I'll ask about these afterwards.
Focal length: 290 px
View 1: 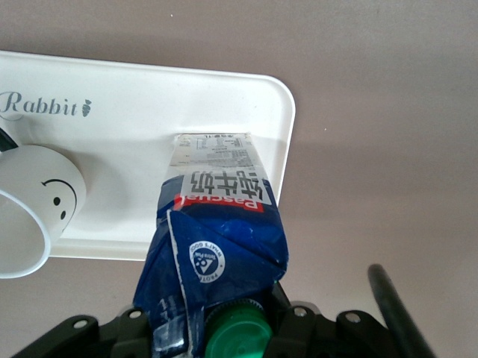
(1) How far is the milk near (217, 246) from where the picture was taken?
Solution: 11.7 cm
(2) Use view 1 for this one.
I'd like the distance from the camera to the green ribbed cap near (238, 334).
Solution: 10.7 cm
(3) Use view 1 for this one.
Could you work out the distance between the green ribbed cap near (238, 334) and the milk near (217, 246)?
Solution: 3.4 cm
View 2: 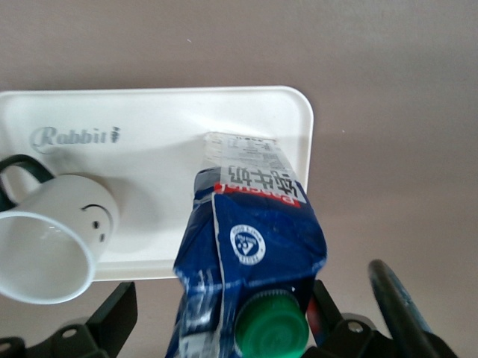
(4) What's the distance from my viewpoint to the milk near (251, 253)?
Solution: 12.8 cm
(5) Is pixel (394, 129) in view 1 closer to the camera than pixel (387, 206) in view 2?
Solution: Yes
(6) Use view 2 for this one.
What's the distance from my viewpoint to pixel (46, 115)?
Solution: 27.2 cm
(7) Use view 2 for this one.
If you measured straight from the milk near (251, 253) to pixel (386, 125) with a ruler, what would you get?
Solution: 24.6 cm
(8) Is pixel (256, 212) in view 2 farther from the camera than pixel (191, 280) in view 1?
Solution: Yes
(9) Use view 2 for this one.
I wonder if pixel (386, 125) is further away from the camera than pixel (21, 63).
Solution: Yes
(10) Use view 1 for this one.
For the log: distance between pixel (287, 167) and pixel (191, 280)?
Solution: 21.8 cm
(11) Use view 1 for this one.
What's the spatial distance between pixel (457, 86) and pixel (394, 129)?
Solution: 6.9 cm
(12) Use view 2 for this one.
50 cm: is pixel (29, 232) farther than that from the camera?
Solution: No
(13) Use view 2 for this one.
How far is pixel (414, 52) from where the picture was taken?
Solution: 27.3 cm
